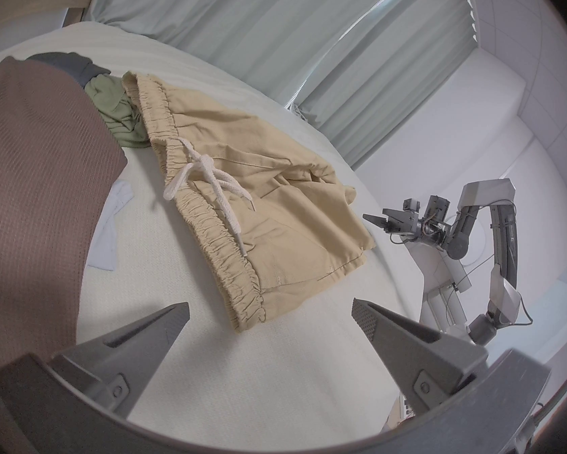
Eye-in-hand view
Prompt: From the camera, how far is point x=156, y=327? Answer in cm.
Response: 5.8 cm or so.

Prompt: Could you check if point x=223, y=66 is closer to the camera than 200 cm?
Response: yes

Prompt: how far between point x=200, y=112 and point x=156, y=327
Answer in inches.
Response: I'd say 7.6 in.

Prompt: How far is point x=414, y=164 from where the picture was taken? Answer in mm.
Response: Around 1708 mm.

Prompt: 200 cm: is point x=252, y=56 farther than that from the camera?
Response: no

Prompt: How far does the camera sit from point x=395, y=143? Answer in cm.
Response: Depth: 178.6 cm.

